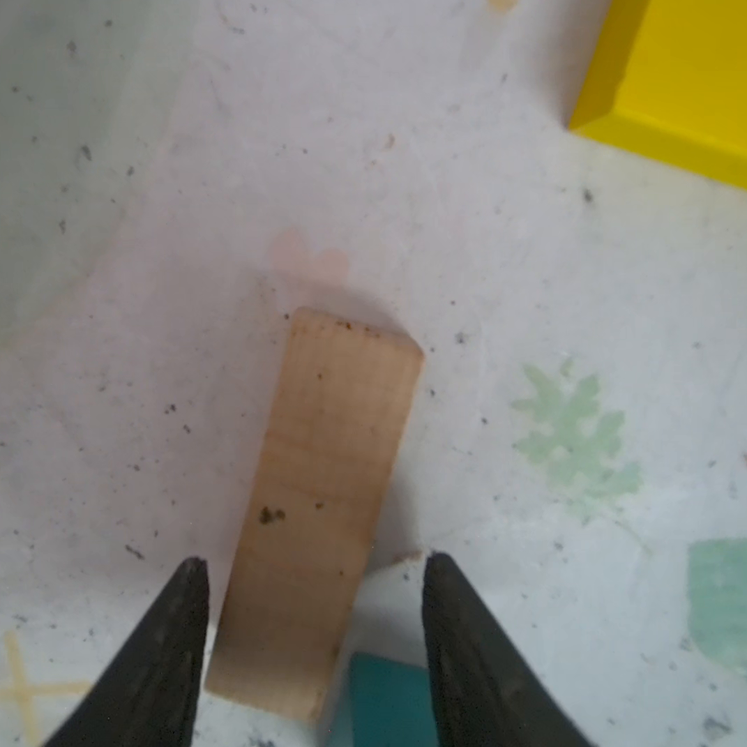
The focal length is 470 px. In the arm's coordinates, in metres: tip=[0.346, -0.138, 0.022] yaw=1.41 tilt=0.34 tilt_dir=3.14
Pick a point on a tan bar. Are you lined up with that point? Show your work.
Tan bar: at (329, 494)
Spot straight below the gripper: (315, 590)
Offset right in the picture ≈ 0.003 m
Offset up in the picture ≈ 0.022 m
Picture right, in the arm's axes = (cos(yaw), sin(yaw)) = (cos(1.41), sin(1.41)) = (0.160, 0.987)
Picture up, in the arm's axes = (-sin(yaw), cos(yaw)) = (-0.987, 0.160)
Move = offset right × picture right + offset up × picture up = 0.003 × (0.160, 0.987) + 0.022 × (-0.987, 0.160) = (-0.021, 0.006) m
Goal = tip + move = (0.346, -0.138) + (-0.021, 0.006) = (0.325, -0.132) m
Distance to move = √((-0.021)² + 0.006²) = 0.022 m
Lined up (within 0.02 m)? 0.022 ≥ 0.02, so no
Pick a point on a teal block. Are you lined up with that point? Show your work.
Teal block: at (386, 702)
Spot straight below the gripper: (315, 590)
Offset right in the picture ≈ 0.014 m
Offset up in the picture ≈ -0.024 m
Picture right, in the arm's axes = (cos(yaw), sin(yaw)) = (cos(1.41), sin(1.41)) = (0.160, 0.987)
Picture up, in the arm's axes = (-sin(yaw), cos(yaw)) = (-0.987, 0.160)
Move = offset right × picture right + offset up × picture up = 0.014 × (0.160, 0.987) + (-0.024) × (-0.987, 0.160) = (0.026, 0.010) m
Goal = tip + move = (0.346, -0.138) + (0.026, 0.010) = (0.372, -0.128) m
Distance to move = √(0.026² + 0.010²) = 0.028 m
Lined up (within 0.02 m)? 0.028 ≥ 0.02, so no
